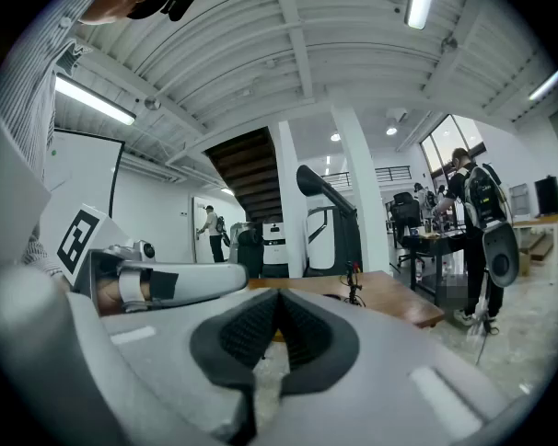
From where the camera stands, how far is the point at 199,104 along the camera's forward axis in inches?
56.28

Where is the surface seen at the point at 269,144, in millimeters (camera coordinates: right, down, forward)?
(-171, -1375, 2241)

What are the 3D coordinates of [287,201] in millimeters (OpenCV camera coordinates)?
(109, -264, 1713)

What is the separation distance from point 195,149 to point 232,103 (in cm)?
103.3

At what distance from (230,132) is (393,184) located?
304.09 inches

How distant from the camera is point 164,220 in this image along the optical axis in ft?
8.912

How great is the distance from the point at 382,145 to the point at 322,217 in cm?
644.1

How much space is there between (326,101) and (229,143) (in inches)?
69.06

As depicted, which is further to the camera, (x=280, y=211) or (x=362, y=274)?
(x=280, y=211)

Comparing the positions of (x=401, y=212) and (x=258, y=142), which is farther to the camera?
(x=258, y=142)

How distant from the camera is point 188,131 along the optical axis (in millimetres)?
1867

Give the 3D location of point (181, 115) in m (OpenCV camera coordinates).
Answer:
(-1.379, -1.519, 1.423)

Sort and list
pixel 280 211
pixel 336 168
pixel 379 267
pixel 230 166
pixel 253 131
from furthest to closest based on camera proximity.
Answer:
pixel 336 168 → pixel 280 211 → pixel 230 166 → pixel 253 131 → pixel 379 267

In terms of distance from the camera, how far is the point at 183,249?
3.113 metres

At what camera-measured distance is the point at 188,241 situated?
10.725 ft

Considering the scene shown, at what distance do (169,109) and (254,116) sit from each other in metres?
1.167

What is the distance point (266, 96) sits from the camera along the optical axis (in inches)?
60.38

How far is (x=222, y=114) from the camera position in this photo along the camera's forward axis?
1.726 metres

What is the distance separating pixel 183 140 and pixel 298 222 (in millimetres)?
2581

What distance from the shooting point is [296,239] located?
1969mm

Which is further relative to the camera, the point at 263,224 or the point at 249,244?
the point at 263,224

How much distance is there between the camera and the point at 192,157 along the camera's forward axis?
237.3 cm

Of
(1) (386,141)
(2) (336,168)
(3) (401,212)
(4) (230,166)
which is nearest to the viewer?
(3) (401,212)
